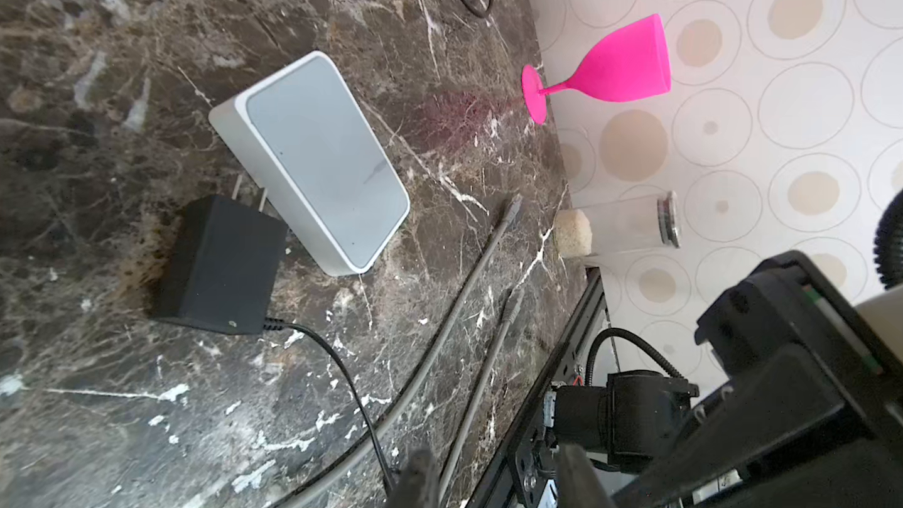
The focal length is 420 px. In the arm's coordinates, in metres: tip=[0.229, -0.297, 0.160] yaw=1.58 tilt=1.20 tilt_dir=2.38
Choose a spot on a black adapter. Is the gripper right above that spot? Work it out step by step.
Black adapter: pixel (216, 265)
Spot straight below the gripper: (147, 427)
Offset right in the picture ≈ 0.004 m
Offset up in the picture ≈ 0.058 m
Picture right, in the arm's axes = (cos(yaw), sin(yaw)) = (cos(1.58), sin(1.58)) = (-0.009, 1.000)
Picture up, in the arm's axes = (-sin(yaw), cos(yaw)) = (-1.000, -0.009)
Move = offset right × picture right + offset up × picture up = 0.004 × (-0.009, 1.000) + 0.058 × (-1.000, -0.009) = (-0.058, 0.003) m
Target = tip + move = (0.229, -0.297) + (-0.058, 0.003) = (0.171, -0.294) m
Distance to move = √((-0.058)² + 0.003²) = 0.058 m
Lined up (within 0.02 m)? 0.058 ≥ 0.02, so no
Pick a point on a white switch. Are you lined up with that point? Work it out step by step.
White switch: pixel (316, 160)
Spot straight below the gripper: (147, 427)
Offset right in the picture ≈ 0.043 m
Offset up in the picture ≈ 0.117 m
Picture right, in the arm's axes = (cos(yaw), sin(yaw)) = (cos(1.58), sin(1.58)) = (-0.009, 1.000)
Picture up, in the arm's axes = (-sin(yaw), cos(yaw)) = (-1.000, -0.009)
Move = offset right × picture right + offset up × picture up = 0.043 × (-0.009, 1.000) + 0.117 × (-1.000, -0.009) = (-0.117, 0.042) m
Target = tip + move = (0.229, -0.297) + (-0.117, 0.042) = (0.112, -0.255) m
Distance to move = √((-0.117)² + 0.042²) = 0.124 m
Lined up (within 0.02 m)? 0.124 ≥ 0.02, so no
